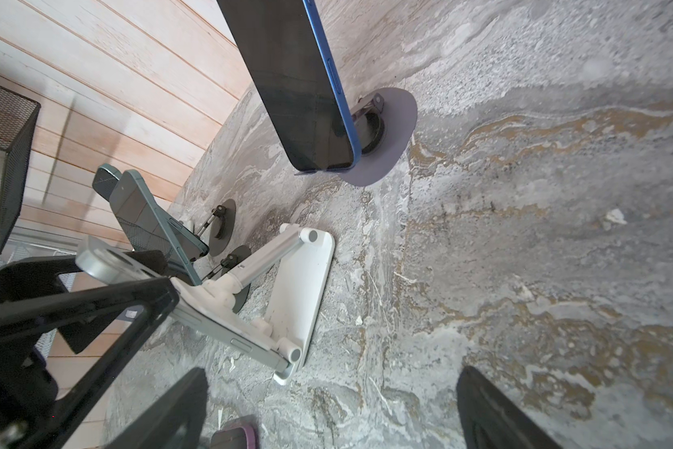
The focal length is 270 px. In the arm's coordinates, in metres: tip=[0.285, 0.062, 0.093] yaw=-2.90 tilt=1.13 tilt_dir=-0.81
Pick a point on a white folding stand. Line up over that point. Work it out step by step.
White folding stand: at (297, 291)
Spot straight below the gripper: (436, 373)
Offset right in the picture ≈ -0.112 m
Offset up in the picture ≈ 0.058 m
Picture right, in the arm's axes = (cos(yaw), sin(yaw)) = (cos(-2.90), sin(-2.90)) = (-0.971, -0.239)
Picture up, in the arm's axes = (-sin(yaw), cos(yaw)) = (0.239, -0.971)
Move = offset right × picture right + offset up × picture up = -0.112 × (-0.971, -0.239) + 0.058 × (0.239, -0.971) = (0.123, -0.030) m
New position = tip + move = (0.285, 0.062) + (0.123, -0.030) = (0.408, 0.032) m
Distance to move = √(0.123² + (-0.030)²) = 0.127 m
Lined up before the move (within 0.02 m)? 0.127 ≥ 0.02, so no
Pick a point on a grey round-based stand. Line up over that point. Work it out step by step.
Grey round-based stand: at (394, 136)
Spot straight below the gripper: (436, 373)
Offset right in the picture ≈ -0.006 m
Offset up in the picture ≈ 0.156 m
Picture right, in the arm's axes = (cos(yaw), sin(yaw)) = (cos(-2.90), sin(-2.90)) = (-0.971, -0.239)
Picture up, in the arm's axes = (-sin(yaw), cos(yaw)) = (0.239, -0.971)
Move = offset right × picture right + offset up × picture up = -0.006 × (-0.971, -0.239) + 0.156 × (0.239, -0.971) = (0.043, -0.150) m
New position = tip + move = (0.285, 0.062) + (0.043, -0.150) = (0.328, -0.088) m
Distance to move = √(0.043² + (-0.150)²) = 0.156 m
Lined up before the move (within 0.02 m)? 0.156 ≥ 0.02, so no
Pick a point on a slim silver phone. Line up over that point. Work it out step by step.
Slim silver phone: at (231, 329)
Spot straight below the gripper: (436, 373)
Offset right in the picture ≈ -0.106 m
Offset up in the picture ≈ 0.024 m
Picture right, in the arm's axes = (cos(yaw), sin(yaw)) = (cos(-2.90), sin(-2.90)) = (-0.971, -0.239)
Picture up, in the arm's axes = (-sin(yaw), cos(yaw)) = (0.239, -0.971)
Move = offset right × picture right + offset up × picture up = -0.106 × (-0.971, -0.239) + 0.024 × (0.239, -0.971) = (0.109, 0.002) m
New position = tip + move = (0.285, 0.062) + (0.109, 0.002) = (0.394, 0.064) m
Distance to move = √(0.109² + 0.002²) = 0.109 m
Lined up before the move (within 0.02 m)? 0.109 ≥ 0.02, so no
